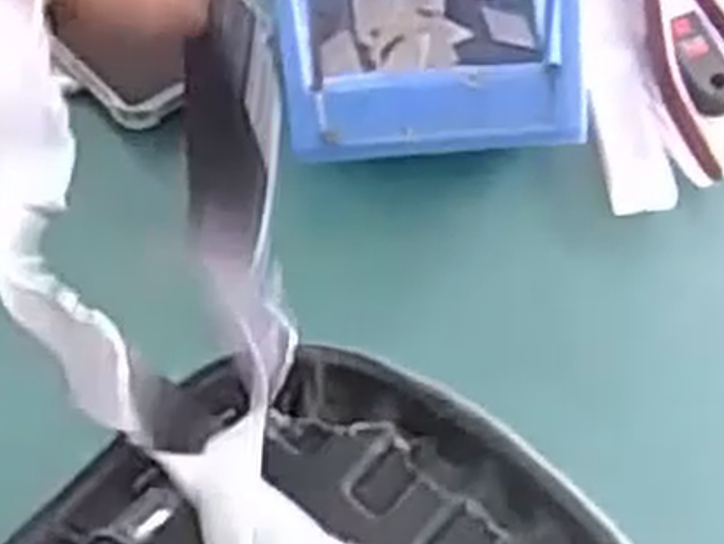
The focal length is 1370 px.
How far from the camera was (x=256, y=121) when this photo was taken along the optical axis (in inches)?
16.46

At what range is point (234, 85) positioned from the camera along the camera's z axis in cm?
38.5

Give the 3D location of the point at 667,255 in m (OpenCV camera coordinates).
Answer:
(0.126, -0.007, 0.558)

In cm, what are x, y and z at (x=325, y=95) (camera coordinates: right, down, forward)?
(-1.3, -6.8, 54.3)

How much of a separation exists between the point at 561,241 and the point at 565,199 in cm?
2.2

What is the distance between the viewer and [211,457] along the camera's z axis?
1.267ft

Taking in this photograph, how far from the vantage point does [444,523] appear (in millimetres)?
401

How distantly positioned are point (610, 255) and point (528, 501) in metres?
0.191

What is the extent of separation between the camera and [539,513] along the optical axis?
0.392 meters

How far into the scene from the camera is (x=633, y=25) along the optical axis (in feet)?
2.012

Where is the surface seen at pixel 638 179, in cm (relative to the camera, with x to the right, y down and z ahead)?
(11.7, -3.9, 57.3)

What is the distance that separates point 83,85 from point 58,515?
0.243 m

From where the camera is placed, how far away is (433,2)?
0.625 metres

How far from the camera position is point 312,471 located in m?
0.413

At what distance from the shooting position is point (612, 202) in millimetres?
574
